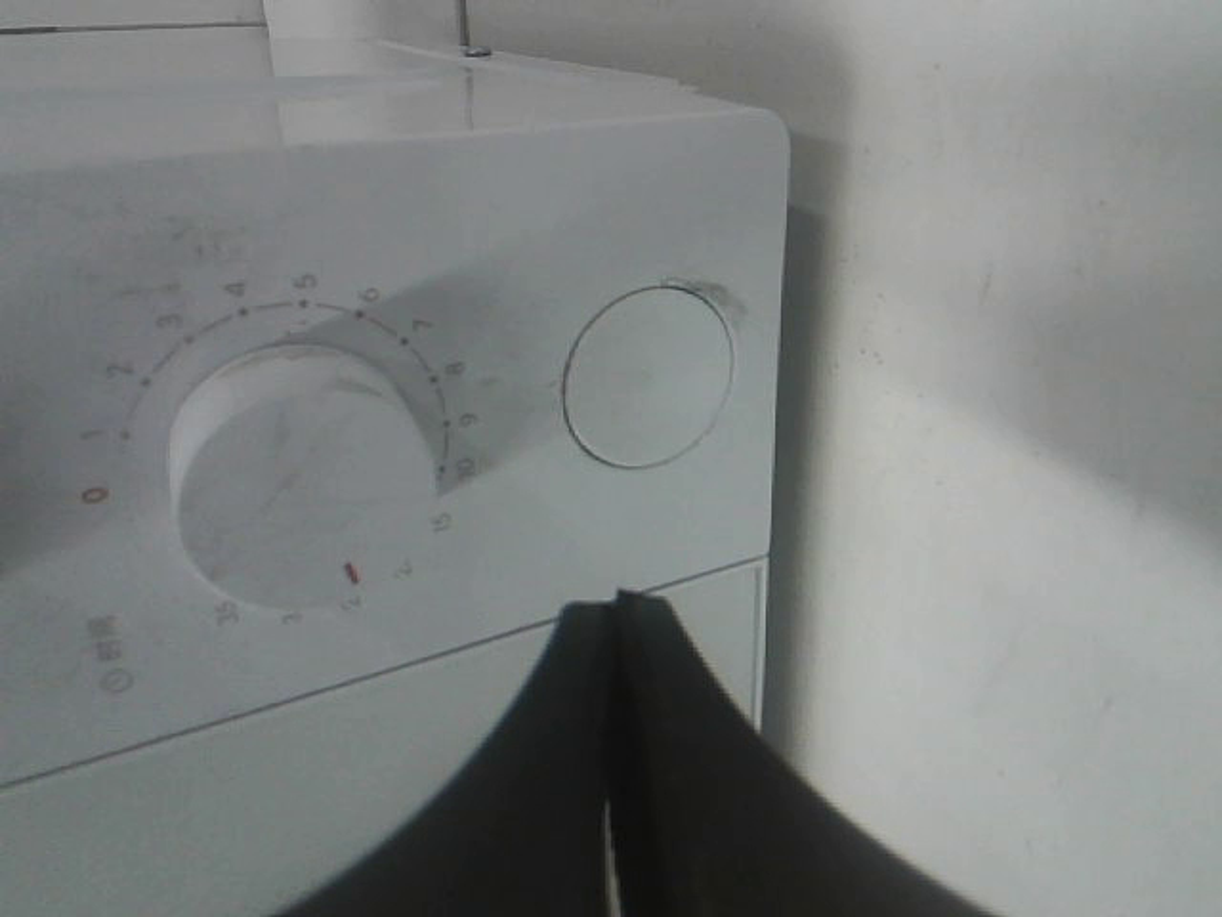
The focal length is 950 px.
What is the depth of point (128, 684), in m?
0.158
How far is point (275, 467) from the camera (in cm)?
13.8
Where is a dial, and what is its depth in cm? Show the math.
Position in the image: (298, 449)
Opposite edges: (180, 531), (413, 418)
Span in the image = sqrt((413 - 180)^2 + (531 - 418)^2) = 259 px
True span ≈ 3.6 cm
Distance = focal length * true span / span in the image = 950 * 3.6 / 259 = 13.2 cm
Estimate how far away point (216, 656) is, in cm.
16.3
